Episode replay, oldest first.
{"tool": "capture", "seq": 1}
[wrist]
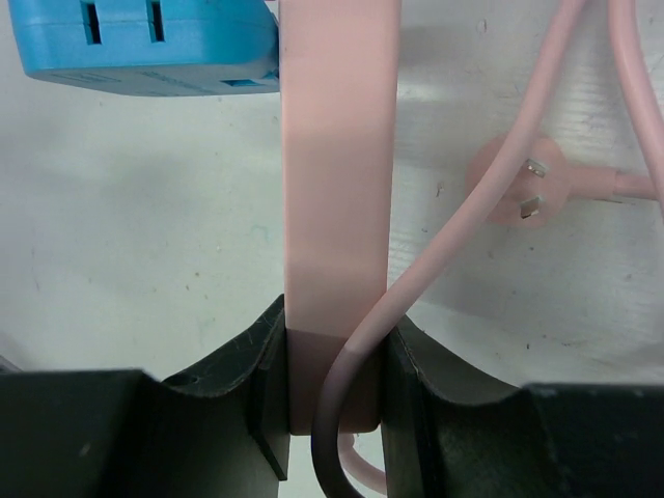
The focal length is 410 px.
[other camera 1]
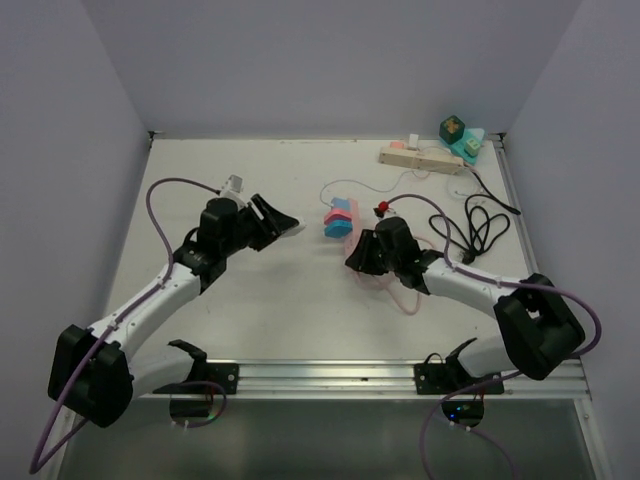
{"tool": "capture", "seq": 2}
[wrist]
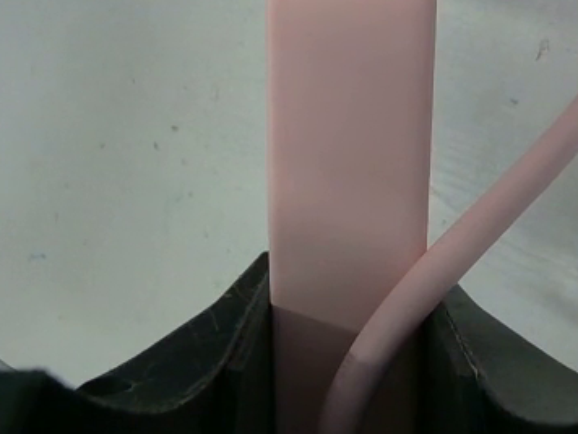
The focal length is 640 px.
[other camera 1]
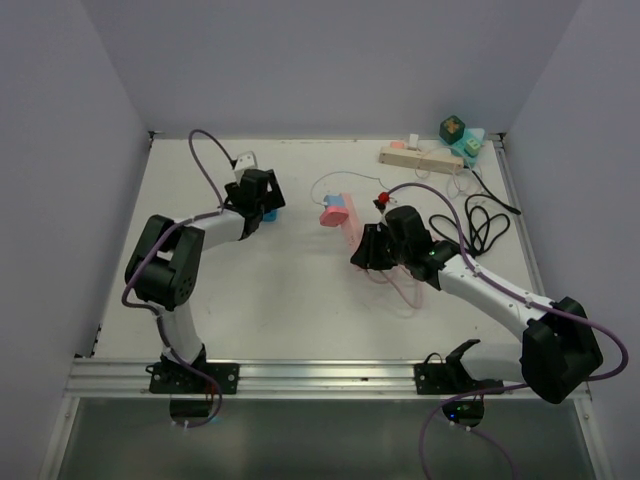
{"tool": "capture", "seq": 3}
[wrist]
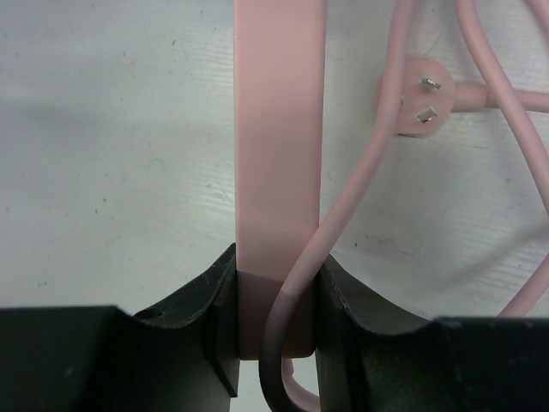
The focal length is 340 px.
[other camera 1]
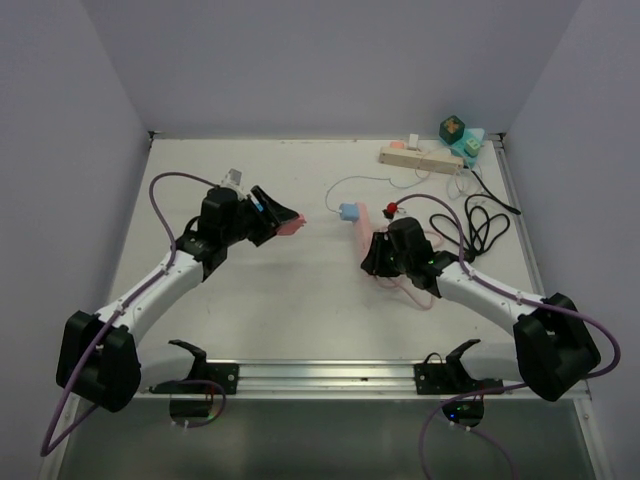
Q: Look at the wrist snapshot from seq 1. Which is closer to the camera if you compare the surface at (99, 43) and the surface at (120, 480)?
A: I'd say the surface at (120, 480).
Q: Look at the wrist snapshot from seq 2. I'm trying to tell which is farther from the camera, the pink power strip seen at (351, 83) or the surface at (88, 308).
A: The surface at (88, 308), by depth.
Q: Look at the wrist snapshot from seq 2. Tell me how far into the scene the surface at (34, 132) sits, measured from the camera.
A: Roughly 36.0 centimetres.
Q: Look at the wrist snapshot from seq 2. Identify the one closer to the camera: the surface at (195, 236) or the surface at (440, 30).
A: That's the surface at (440, 30).
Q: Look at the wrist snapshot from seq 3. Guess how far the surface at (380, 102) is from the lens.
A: Somewhere near 17.2 centimetres.
